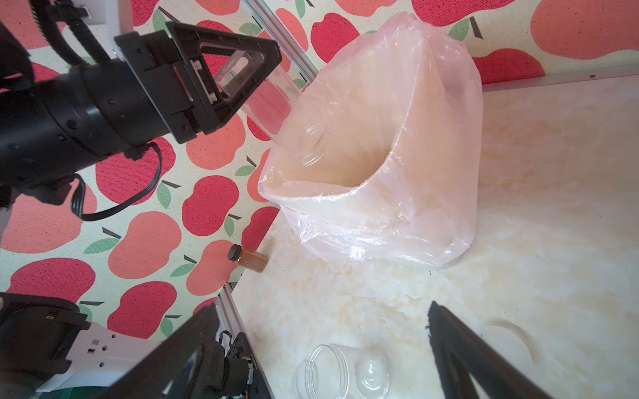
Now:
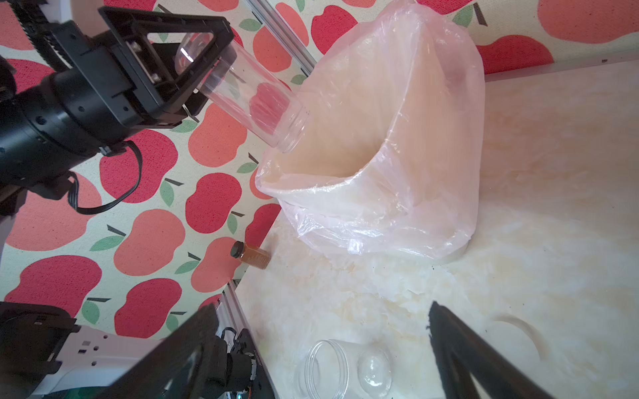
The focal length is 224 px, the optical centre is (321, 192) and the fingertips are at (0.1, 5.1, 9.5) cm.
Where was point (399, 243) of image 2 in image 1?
[400, 250]
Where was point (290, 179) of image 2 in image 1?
[293, 185]
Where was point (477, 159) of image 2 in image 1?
[475, 171]
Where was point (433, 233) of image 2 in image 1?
[433, 242]
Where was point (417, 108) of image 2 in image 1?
[419, 122]
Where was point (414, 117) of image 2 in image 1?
[417, 131]
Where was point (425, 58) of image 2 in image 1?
[427, 74]
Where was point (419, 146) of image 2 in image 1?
[422, 159]
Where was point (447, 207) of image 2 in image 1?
[447, 216]
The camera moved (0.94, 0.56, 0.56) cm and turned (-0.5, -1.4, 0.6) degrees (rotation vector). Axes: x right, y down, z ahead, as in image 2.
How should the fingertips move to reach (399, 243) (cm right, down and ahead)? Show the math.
Same point in image 1: (400, 250)
Lens distortion: small
Corrected for the turn = (400, 250) rotated by (0.5, 1.4, -0.6) degrees = (407, 248)
Shift in x = 407 - 399 = 8 px, too small to triangulate
Depth: about 21.2 cm
Right of the camera: about 7.4 cm
Down from the camera: about 4.5 cm
Offset = (right, down, depth) - fingertips = (7.4, 4.5, 21.2) - (0.1, 5.1, 9.5) = (7.3, -0.6, 11.7) cm
Would closing now pinch that exact spot? no
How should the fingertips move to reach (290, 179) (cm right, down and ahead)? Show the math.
Same point in image 1: (293, 185)
Lens distortion: small
Corrected for the turn = (293, 185) rotated by (0.5, 1.4, -0.6) degrees = (298, 183)
Shift in x = 298 - 290 = 8 px, too small to triangulate
Depth: about 25.6 cm
Right of the camera = (x - centre x) * depth / focal length = (290 - 321) * 25.6 / 224 = -3.5 cm
Down from the camera = (y - centre y) * depth / focal length = (179 - 192) * 25.6 / 224 = -1.5 cm
Offset = (right, down, depth) - fingertips = (-3.5, -1.5, 25.6) - (0.1, 5.1, 9.5) = (-3.6, -6.6, 16.1) cm
Would closing now pinch that exact spot? no
